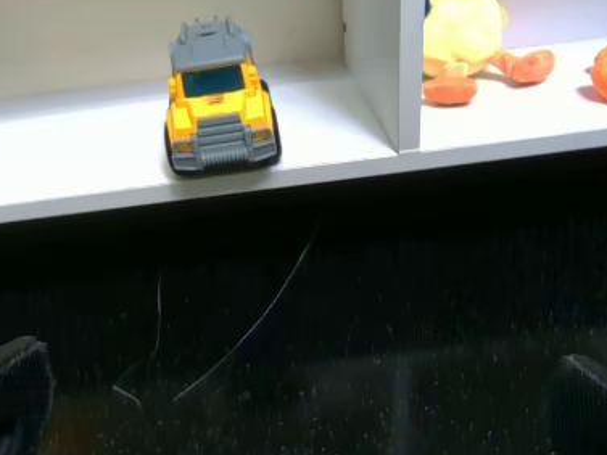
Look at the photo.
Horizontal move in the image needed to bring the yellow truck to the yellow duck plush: right.
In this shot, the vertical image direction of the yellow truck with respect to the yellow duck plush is down.
